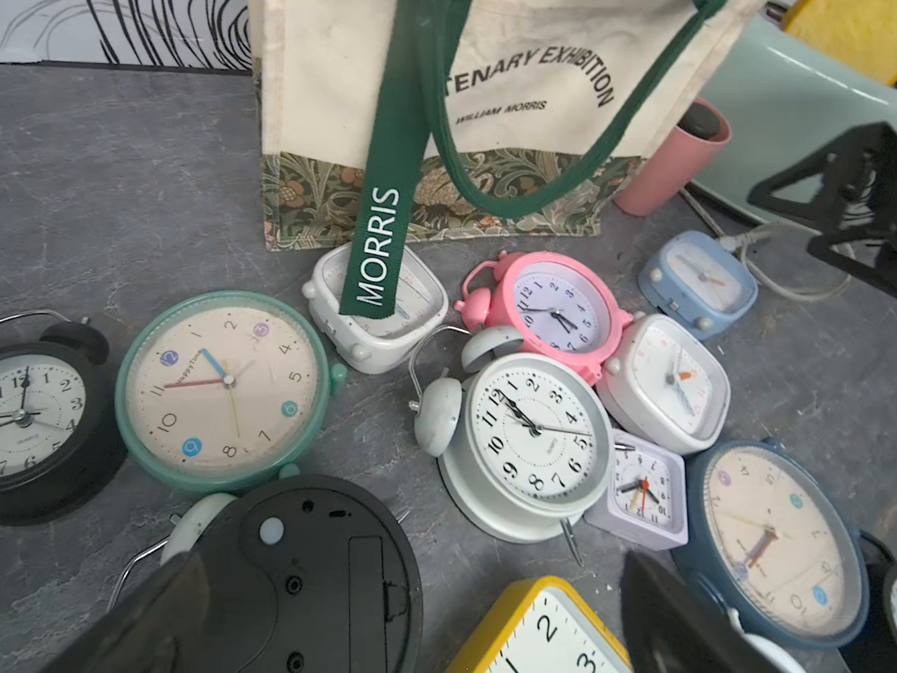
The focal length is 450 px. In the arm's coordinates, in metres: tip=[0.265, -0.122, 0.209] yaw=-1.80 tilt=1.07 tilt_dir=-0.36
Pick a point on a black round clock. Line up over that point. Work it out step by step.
Black round clock: pixel (324, 589)
Going straight down, the gripper lands at: (339, 606)
Gap right in the image ≈ -0.008 m
Gap up in the image ≈ 0.007 m
Image right, in the arm's axes = (cos(yaw), sin(yaw)) = (cos(-1.80), sin(-1.80)) = (-0.227, -0.974)
Image up, in the arm's axes = (-sin(yaw), cos(yaw)) = (0.974, -0.227)
Move = gap right · image right + gap up · image up = -0.008 · (-0.227, -0.974) + 0.007 · (0.974, -0.227) = (0.009, 0.006) m
Target = tip + move = (0.265, -0.122) + (0.009, 0.006) = (0.274, -0.116) m
Length of the move = √(0.009² + 0.006²) = 0.011 m
Already lined up (within 0.02 m)? 0.011 < 0.02, so yes
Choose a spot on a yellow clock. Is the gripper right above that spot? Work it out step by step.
Yellow clock: pixel (540, 659)
Going straight down, the gripper lands at: (339, 606)
Gap right in the image ≈ 0.114 m
Gap up in the image ≈ -0.022 m
Image right, in the arm's axes = (cos(yaw), sin(yaw)) = (cos(-1.80), sin(-1.80)) = (-0.227, -0.974)
Image up, in the arm's axes = (-sin(yaw), cos(yaw)) = (0.974, -0.227)
Move = gap right · image right + gap up · image up = 0.114 · (-0.227, -0.974) + (-0.022) · (0.974, -0.227) = (-0.047, -0.106) m
Target = tip + move = (0.265, -0.122) + (-0.047, -0.106) = (0.218, -0.228) m
Length of the move = √((-0.047)² + (-0.106)²) = 0.116 m
Lined up (within 0.02 m)? 0.116 ≥ 0.02, so no
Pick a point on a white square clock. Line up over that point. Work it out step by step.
White square clock: pixel (424, 304)
Going straight down, the gripper lands at: (339, 606)
Gap right in the image ≈ 0.051 m
Gap up in the image ≈ 0.188 m
Image right, in the arm's axes = (cos(yaw), sin(yaw)) = (cos(-1.80), sin(-1.80)) = (-0.227, -0.974)
Image up, in the arm's axes = (-sin(yaw), cos(yaw)) = (0.974, -0.227)
Move = gap right · image right + gap up · image up = 0.051 · (-0.227, -0.974) + 0.188 · (0.974, -0.227) = (0.172, -0.092) m
Target = tip + move = (0.265, -0.122) + (0.172, -0.092) = (0.437, -0.214) m
Length of the move = √(0.172² + (-0.092)²) = 0.195 m
Already lined up (within 0.02 m)? 0.195 ≥ 0.02, so no
